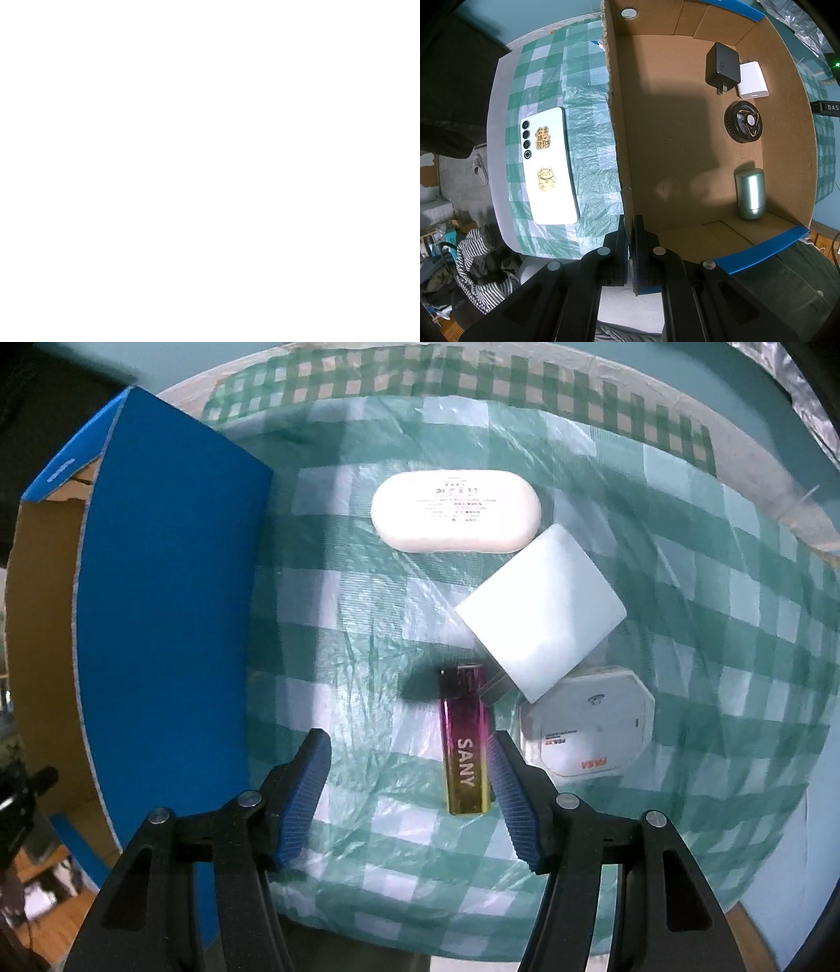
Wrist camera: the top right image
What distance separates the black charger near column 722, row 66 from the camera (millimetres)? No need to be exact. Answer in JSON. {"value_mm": 146}
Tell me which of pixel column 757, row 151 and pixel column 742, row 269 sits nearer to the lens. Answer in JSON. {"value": "pixel column 742, row 269"}
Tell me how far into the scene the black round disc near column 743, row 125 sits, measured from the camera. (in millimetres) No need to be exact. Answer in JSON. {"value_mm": 164}
